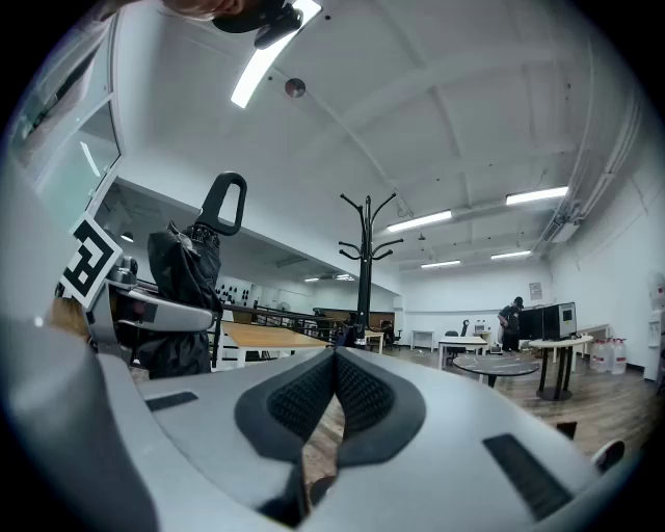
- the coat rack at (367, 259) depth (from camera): 0.8 metres
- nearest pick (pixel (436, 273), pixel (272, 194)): Pixel (272, 194)
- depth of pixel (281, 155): 2.6 metres
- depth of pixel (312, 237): 3.3 metres
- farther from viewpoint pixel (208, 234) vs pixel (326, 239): Pixel (326, 239)
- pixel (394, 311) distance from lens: 6.3 metres
